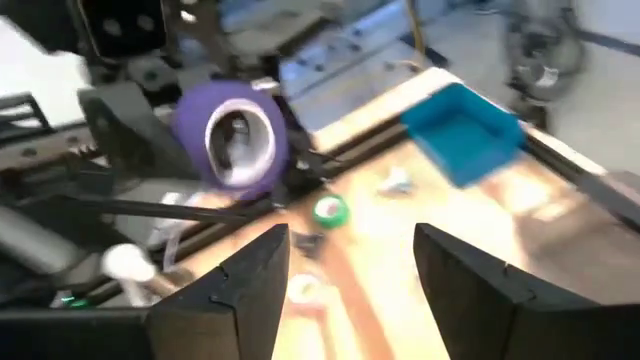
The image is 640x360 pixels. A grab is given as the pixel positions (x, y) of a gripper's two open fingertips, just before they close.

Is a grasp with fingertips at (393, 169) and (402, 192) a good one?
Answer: Yes

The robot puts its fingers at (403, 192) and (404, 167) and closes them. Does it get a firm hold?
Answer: Yes

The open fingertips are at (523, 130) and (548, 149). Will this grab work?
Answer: No

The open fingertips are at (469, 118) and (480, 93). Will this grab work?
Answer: Yes

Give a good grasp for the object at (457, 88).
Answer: [[421, 163], [440, 152]]

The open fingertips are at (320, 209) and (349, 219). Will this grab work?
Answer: Yes

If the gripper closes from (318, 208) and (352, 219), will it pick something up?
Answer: Yes

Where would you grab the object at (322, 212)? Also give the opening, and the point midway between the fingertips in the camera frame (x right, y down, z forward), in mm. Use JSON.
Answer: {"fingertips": [[314, 227], [351, 202]], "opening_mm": 81, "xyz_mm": [12, 60, 591]}

